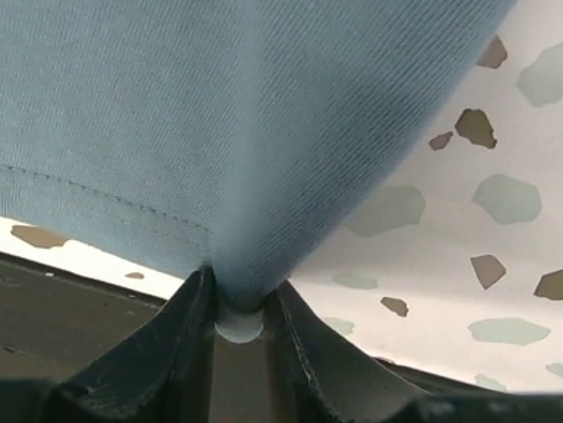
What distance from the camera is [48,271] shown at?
0.177m

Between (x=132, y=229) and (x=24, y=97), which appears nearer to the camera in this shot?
(x=24, y=97)

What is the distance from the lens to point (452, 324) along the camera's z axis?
160mm

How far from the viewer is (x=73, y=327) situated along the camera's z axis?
197 millimetres

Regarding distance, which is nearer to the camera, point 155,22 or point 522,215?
point 155,22

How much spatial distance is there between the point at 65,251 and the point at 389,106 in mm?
110

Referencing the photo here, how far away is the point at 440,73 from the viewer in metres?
0.093

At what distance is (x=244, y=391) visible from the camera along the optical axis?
8.40 inches

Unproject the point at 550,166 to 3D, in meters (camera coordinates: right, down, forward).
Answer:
(0.050, -0.008, 0.110)

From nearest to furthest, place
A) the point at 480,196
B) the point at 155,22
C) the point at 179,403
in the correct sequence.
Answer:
the point at 179,403 < the point at 155,22 < the point at 480,196

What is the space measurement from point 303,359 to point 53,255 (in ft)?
0.360

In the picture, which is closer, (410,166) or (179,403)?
(179,403)

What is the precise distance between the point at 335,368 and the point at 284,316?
0.025 metres

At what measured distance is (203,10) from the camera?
96 millimetres

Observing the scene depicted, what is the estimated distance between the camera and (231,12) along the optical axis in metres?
0.095

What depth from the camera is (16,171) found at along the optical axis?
132 millimetres

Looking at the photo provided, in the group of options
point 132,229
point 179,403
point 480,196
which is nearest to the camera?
point 179,403

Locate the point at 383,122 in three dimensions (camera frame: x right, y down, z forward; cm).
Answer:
(1.7, -1.5, 10.0)

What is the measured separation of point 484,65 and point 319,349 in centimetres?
5.3

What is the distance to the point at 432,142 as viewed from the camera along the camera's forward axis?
0.363 feet

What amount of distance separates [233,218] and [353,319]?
2.33 inches

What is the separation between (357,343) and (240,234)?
0.070 m

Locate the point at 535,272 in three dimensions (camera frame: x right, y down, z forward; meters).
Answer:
(0.058, 0.014, 0.136)
